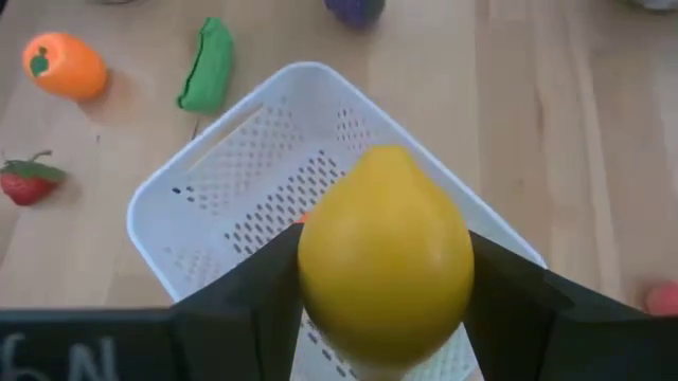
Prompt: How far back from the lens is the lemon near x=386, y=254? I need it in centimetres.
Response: ~7.2cm

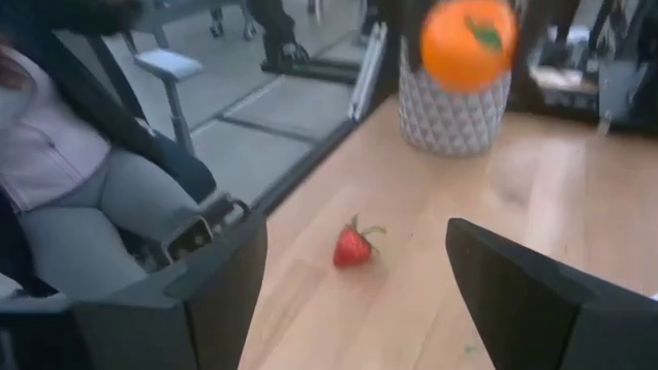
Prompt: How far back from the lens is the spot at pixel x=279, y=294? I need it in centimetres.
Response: ~28.8cm

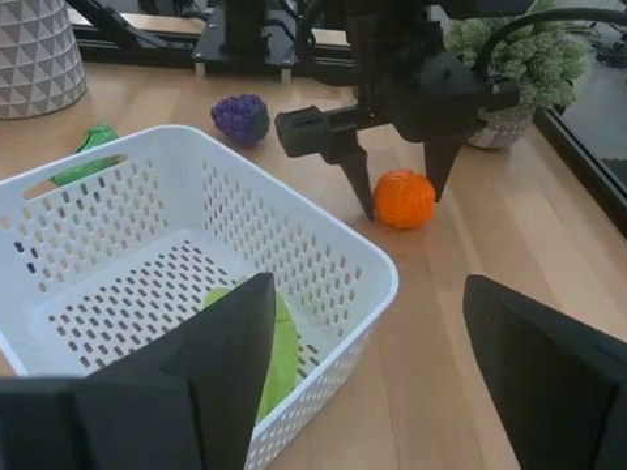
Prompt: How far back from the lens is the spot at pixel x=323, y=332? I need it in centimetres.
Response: ~27.1cm

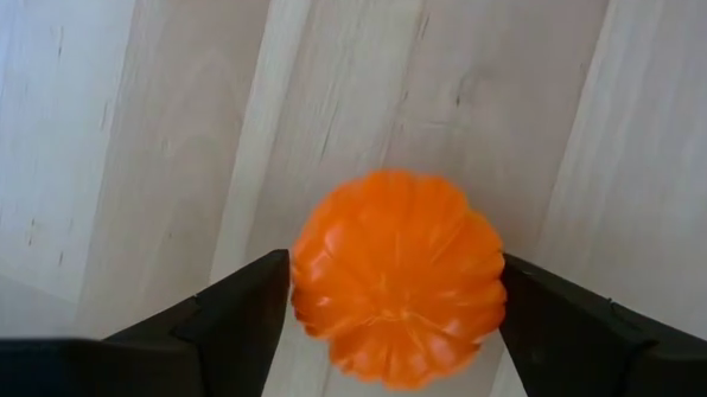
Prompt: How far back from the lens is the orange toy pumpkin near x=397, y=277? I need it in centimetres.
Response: ~8.5cm

